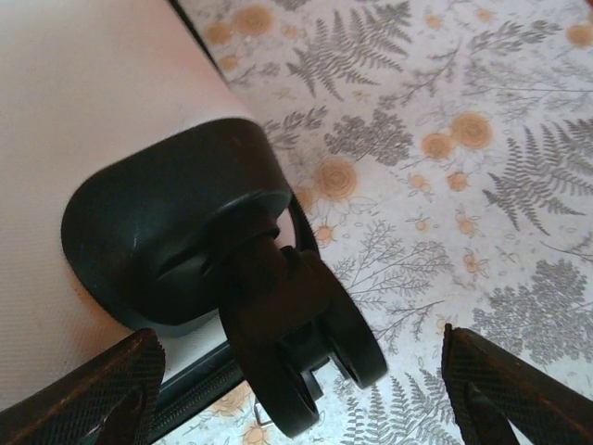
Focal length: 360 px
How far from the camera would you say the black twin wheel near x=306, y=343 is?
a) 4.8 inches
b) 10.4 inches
a

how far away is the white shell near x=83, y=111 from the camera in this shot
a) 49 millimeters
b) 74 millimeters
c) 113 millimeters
c

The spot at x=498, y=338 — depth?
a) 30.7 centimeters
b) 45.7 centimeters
a

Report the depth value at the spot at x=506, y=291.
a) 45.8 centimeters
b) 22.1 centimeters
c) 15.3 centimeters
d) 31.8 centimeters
d

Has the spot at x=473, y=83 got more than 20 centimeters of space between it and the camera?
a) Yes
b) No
a

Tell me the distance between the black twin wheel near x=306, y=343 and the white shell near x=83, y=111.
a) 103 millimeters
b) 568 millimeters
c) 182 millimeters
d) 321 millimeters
a

